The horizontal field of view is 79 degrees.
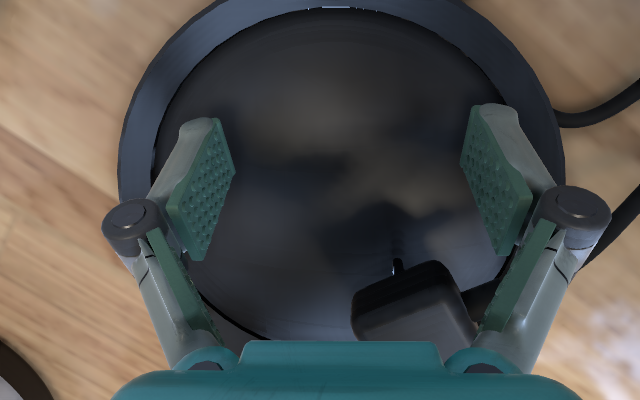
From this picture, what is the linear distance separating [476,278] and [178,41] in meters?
0.154

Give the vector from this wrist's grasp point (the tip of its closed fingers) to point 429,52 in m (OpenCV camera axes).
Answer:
(0.031, -0.034, 0.003)

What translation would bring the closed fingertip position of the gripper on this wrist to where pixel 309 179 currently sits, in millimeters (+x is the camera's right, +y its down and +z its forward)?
(-13, 10, 25)

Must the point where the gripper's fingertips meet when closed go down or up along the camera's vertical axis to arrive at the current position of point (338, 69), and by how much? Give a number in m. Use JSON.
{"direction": "up", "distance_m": 0.030}

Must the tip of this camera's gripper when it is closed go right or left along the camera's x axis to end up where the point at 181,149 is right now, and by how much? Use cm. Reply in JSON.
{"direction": "left", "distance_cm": 5.2}

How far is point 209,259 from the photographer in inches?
7.06

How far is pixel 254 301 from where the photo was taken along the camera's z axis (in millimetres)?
186

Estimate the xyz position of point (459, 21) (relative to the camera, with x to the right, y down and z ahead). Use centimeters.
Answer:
(4.7, -6.0, 12.9)

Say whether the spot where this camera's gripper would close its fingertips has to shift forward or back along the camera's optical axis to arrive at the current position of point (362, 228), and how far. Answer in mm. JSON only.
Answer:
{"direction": "forward", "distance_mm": 32}

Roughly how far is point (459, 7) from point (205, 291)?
0.159 m

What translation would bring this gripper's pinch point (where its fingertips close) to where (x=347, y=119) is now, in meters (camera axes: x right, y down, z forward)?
(0.002, -0.013, 0.014)

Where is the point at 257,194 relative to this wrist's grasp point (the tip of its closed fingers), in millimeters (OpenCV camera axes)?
(-35, 16, 30)

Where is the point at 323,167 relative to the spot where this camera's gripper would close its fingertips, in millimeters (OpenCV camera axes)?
(-7, 5, 23)

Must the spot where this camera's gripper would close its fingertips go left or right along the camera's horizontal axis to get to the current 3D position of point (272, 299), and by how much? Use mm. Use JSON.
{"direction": "left", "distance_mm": 31}

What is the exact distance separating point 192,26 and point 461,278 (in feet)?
0.487

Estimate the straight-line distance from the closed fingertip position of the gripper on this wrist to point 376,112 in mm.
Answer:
24

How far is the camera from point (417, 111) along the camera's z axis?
0.146 m

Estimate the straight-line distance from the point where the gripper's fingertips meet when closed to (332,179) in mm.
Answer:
26

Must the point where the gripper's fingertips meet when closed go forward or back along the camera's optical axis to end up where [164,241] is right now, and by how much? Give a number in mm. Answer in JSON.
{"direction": "back", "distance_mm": 41}

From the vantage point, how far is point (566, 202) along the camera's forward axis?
0.090m
